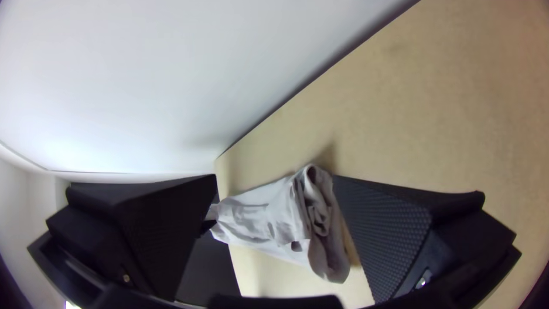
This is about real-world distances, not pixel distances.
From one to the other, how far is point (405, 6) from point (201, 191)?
0.35 m

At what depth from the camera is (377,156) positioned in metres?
0.25

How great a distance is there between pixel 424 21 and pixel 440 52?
0.151 ft

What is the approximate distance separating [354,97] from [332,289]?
364 millimetres

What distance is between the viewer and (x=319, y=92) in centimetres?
33.6

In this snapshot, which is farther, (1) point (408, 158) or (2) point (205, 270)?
(2) point (205, 270)

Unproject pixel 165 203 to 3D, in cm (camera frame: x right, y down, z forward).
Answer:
(-4.0, 1.9, 6.6)

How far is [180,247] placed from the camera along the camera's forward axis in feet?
0.24

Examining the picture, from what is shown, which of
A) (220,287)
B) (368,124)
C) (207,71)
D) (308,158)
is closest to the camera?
(368,124)

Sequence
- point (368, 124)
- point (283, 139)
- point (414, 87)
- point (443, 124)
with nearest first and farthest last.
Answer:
1. point (443, 124)
2. point (414, 87)
3. point (368, 124)
4. point (283, 139)

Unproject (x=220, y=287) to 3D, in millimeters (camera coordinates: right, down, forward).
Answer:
(-506, 1292, 1580)

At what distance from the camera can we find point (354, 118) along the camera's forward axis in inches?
10.98

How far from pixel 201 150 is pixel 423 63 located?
777mm

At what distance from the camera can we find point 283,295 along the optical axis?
0.49m

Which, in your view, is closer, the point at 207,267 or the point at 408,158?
the point at 408,158

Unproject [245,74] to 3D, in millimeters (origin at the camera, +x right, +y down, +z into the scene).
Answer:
(-52, -141, 335)

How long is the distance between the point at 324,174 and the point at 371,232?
0.26 metres

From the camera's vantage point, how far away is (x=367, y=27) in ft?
0.81

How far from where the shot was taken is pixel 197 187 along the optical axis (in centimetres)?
9.1

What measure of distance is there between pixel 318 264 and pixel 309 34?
356mm

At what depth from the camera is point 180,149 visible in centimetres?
73.0

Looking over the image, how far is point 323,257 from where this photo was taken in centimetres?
29.2

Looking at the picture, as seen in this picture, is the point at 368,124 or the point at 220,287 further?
the point at 220,287
